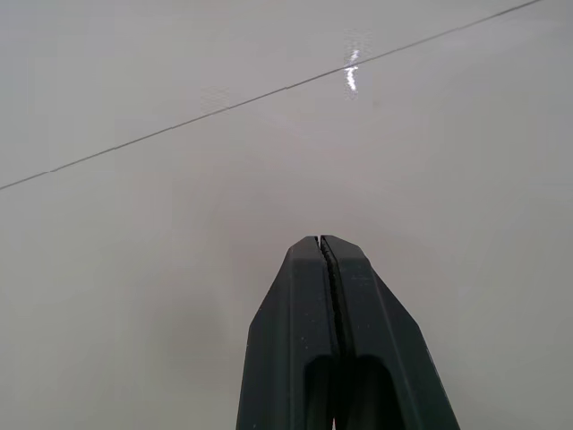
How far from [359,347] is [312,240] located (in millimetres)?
37

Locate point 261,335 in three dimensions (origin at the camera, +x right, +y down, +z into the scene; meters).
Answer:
(-0.004, 0.021, 0.063)

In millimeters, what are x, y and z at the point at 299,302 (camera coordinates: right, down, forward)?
(2, 16, 64)

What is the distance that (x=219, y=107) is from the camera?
0.229 m

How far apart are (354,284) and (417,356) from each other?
0.055 feet

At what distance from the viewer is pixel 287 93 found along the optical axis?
232mm

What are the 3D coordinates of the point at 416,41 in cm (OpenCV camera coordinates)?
(9.7, -13.0, 26.0)

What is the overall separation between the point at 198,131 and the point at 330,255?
16.5 centimetres

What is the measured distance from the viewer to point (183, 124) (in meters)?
0.223

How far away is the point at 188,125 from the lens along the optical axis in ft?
0.725

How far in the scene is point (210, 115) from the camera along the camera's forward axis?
0.225 m

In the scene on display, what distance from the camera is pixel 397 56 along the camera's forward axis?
0.820 ft

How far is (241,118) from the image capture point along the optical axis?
0.724 ft

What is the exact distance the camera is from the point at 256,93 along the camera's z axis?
0.235m

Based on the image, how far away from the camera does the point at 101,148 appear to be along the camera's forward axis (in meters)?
0.217
